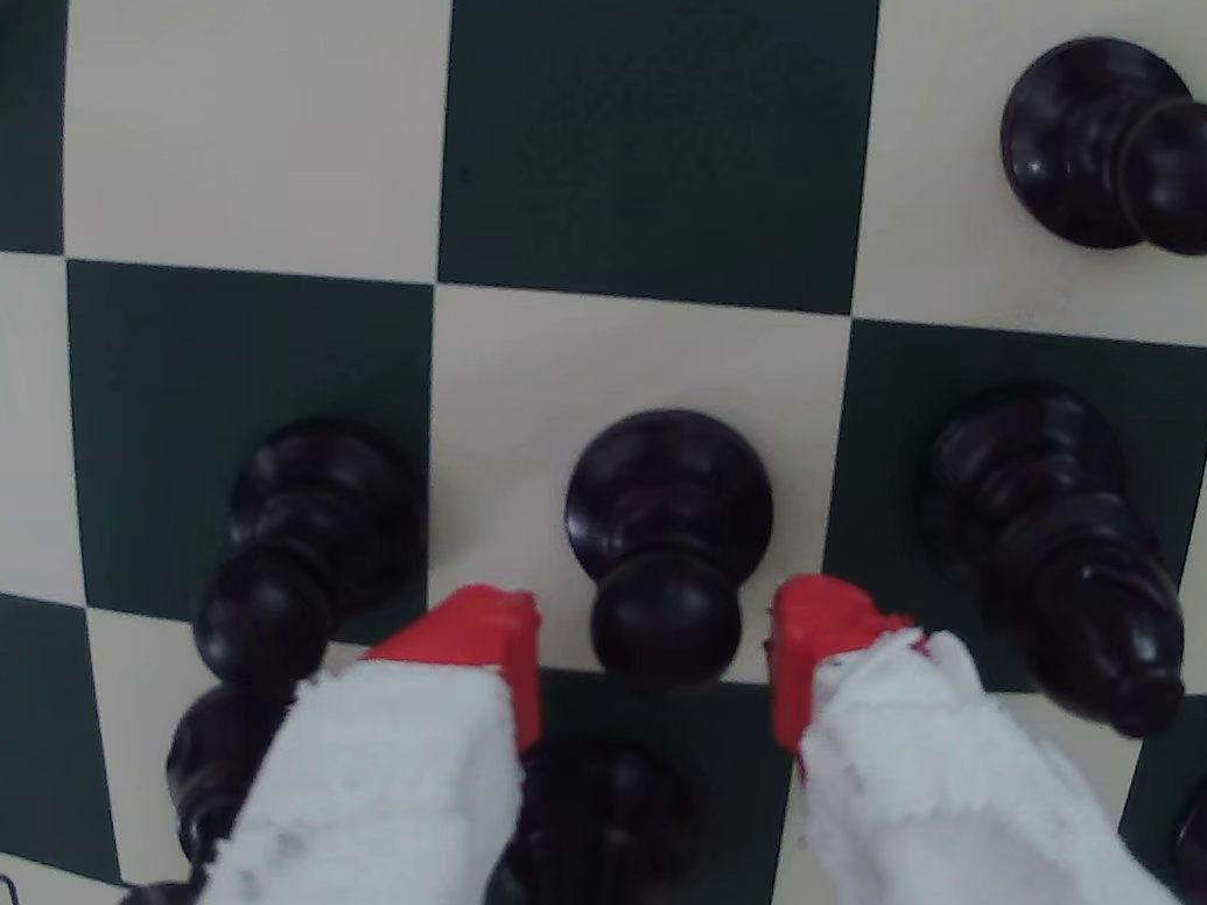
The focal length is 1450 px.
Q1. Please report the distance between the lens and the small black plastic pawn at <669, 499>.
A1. About 12.0 centimetres.

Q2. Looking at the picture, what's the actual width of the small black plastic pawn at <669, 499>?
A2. Close to 1.6 centimetres.

